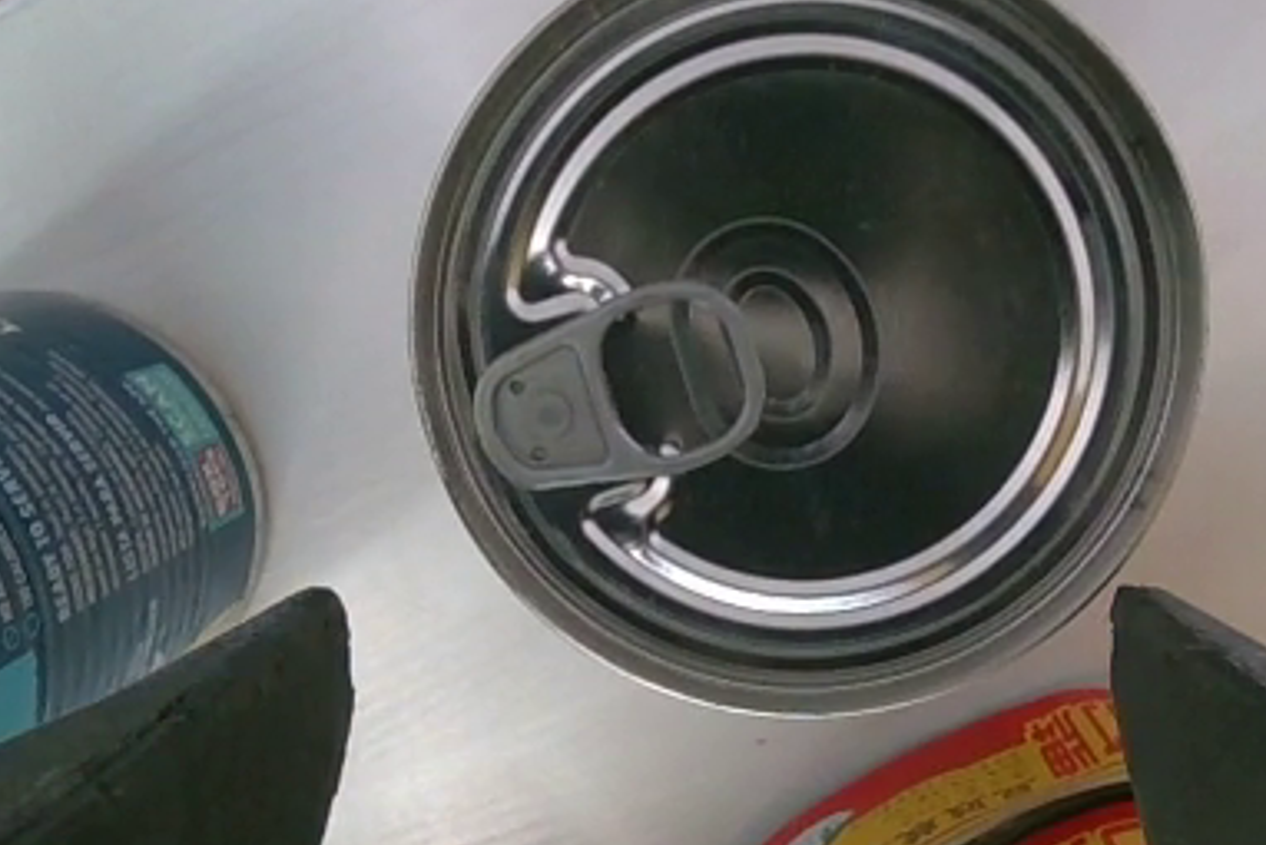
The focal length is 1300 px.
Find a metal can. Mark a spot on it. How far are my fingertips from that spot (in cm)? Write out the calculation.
Where the fingertips would meet: at (726, 627), depth ≈ 14.9 cm
Metal can: at (813, 316), depth ≈ 14.4 cm
Forward = object depth - fingertip depth = 14.4 - 14.9 = -0.5 cm
Right of the fingertips ≈ 1.0 cm
Down from the fingertips ≈ -3.5 cm
Total distance = √(forward² + right² + down²) = √((-0.5)² + 1.0² + (-3.5)²) = 3.7 cm
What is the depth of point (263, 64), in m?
0.24
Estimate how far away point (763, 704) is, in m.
0.15
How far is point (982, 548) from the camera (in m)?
0.15
